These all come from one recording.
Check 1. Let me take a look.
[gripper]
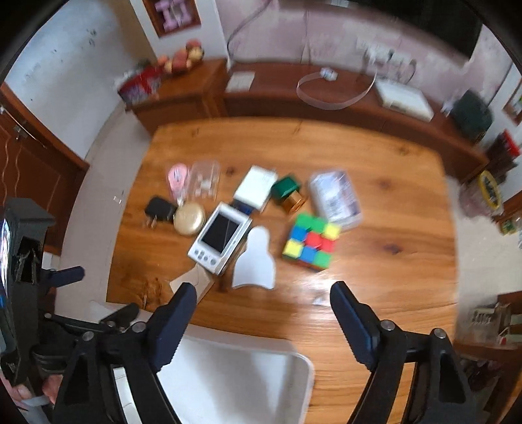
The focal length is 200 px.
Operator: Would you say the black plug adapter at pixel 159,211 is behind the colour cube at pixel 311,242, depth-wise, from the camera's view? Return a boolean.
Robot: True
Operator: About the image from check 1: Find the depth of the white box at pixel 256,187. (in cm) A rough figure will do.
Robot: 28 cm
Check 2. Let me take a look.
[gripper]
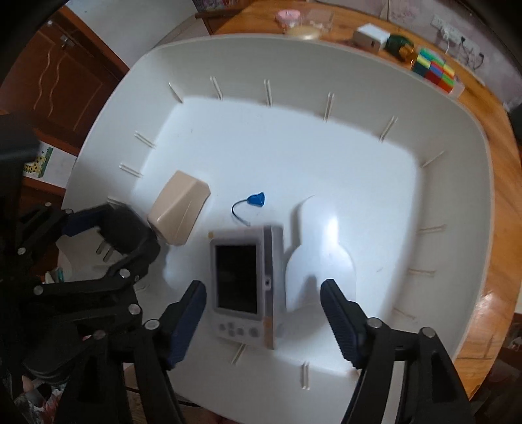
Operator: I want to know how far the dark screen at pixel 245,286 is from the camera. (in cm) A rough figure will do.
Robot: 13 cm
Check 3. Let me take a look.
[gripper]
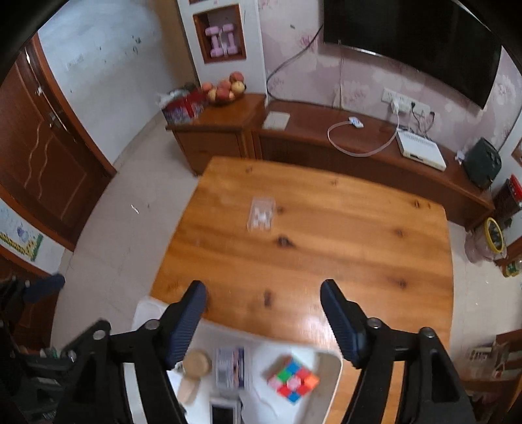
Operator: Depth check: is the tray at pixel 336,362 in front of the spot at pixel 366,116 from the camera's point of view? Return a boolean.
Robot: True
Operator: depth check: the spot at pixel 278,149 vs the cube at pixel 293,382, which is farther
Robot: The spot at pixel 278,149
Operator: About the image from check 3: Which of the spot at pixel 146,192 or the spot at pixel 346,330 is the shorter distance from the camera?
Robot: The spot at pixel 346,330
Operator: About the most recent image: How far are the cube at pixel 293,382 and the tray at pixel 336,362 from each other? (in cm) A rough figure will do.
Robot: 6 cm
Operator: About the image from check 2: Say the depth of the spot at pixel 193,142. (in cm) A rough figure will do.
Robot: 18 cm
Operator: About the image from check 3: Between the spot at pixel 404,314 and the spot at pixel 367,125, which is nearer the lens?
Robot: The spot at pixel 404,314
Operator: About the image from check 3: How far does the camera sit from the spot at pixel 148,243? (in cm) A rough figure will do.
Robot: 113 cm
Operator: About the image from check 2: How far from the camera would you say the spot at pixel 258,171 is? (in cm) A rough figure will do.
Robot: 17 cm
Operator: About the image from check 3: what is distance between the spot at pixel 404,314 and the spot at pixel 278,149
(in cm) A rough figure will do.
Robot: 101 cm
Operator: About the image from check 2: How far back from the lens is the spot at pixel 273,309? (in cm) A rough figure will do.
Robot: 13 cm
